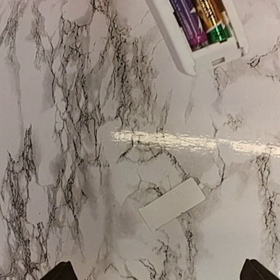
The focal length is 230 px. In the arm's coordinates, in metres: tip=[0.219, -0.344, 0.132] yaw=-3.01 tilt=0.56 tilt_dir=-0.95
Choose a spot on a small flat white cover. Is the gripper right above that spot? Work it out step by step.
Small flat white cover: pixel (172, 202)
Spot straight below the gripper: (195, 220)
Offset right in the image ≈ -0.021 m
Offset up in the image ≈ 0.017 m
Image right, in the arm's axes = (cos(yaw), sin(yaw)) = (cos(-3.01), sin(-3.01)) = (-0.991, -0.131)
Image up, in the arm's axes = (-sin(yaw), cos(yaw)) = (0.131, -0.991)
Move = offset right * image right + offset up * image up = -0.021 * (-0.991, -0.131) + 0.017 * (0.131, -0.991) = (0.023, -0.014) m
New position = tip + move = (0.219, -0.344) + (0.023, -0.014) = (0.242, -0.358) m
Distance to move = sqrt(0.023^2 + (-0.014)^2) = 0.027 m
Lined up (within 0.02 m)? 0.027 >= 0.02, so no
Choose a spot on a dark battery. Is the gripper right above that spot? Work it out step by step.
Dark battery: pixel (179, 12)
Spot straight below the gripper: (195, 220)
Offset right in the image ≈ 0.014 m (measured parallel to the ground, though from here the point appears left of the landing spot)
Offset up in the image ≈ 0.113 m
Image right, in the arm's axes = (cos(yaw), sin(yaw)) = (cos(-3.01), sin(-3.01)) = (-0.991, -0.131)
Image up, in the arm's axes = (-sin(yaw), cos(yaw)) = (0.131, -0.991)
Move = offset right * image right + offset up * image up = 0.014 * (-0.991, -0.131) + 0.113 * (0.131, -0.991) = (0.001, -0.114) m
New position = tip + move = (0.219, -0.344) + (0.001, -0.114) = (0.220, -0.458) m
Distance to move = sqrt(0.001^2 + (-0.114)^2) = 0.114 m
Lined up (within 0.02 m)? 0.114 >= 0.02, so no
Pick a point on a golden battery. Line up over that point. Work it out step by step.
Golden battery: pixel (206, 6)
Spot straight below the gripper: (195, 220)
Offset right in the image ≈ 0.027 m
Offset up in the image ≈ 0.118 m
Image right, in the arm's axes = (cos(yaw), sin(yaw)) = (cos(-3.01), sin(-3.01)) = (-0.991, -0.131)
Image up, in the arm's axes = (-sin(yaw), cos(yaw)) = (0.131, -0.991)
Move = offset right * image right + offset up * image up = 0.027 * (-0.991, -0.131) + 0.118 * (0.131, -0.991) = (-0.011, -0.120) m
New position = tip + move = (0.219, -0.344) + (-0.011, -0.120) = (0.208, -0.464) m
Distance to move = sqrt((-0.011)^2 + (-0.120)^2) = 0.121 m
Lined up already (within 0.02 m)? 0.121 >= 0.02, so no
